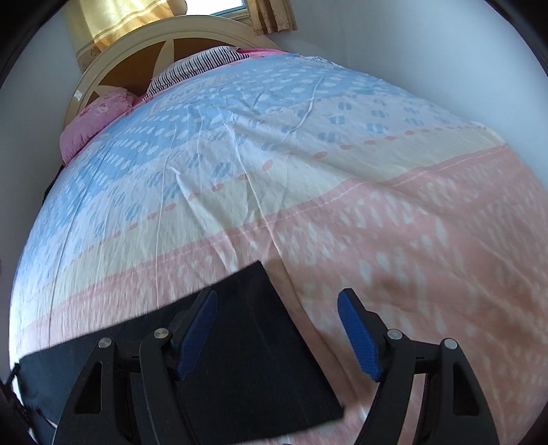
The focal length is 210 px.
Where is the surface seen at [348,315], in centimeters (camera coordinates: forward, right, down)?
(9.5, 3.6, 3.9)

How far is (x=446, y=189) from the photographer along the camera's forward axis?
0.148 m

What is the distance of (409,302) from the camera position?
111mm

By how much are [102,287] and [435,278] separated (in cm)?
32.6

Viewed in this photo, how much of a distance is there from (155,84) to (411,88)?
5.063 feet

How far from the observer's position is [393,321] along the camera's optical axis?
0.108m

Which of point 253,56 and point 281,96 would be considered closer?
point 281,96

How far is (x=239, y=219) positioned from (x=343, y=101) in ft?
0.926

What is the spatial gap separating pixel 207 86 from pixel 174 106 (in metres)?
0.138

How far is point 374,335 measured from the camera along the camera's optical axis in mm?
70

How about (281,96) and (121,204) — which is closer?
(121,204)

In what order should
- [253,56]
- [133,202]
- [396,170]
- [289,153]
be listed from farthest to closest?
[253,56] > [133,202] > [289,153] > [396,170]

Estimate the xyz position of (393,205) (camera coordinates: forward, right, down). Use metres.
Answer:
(0.154, 0.097, -0.025)

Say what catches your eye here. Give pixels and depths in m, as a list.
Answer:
- bed (428,260): 0.120 m

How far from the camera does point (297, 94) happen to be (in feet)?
1.118

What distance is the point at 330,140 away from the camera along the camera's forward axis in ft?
0.751

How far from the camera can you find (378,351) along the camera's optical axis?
2.46 inches

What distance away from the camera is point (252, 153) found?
0.805 ft
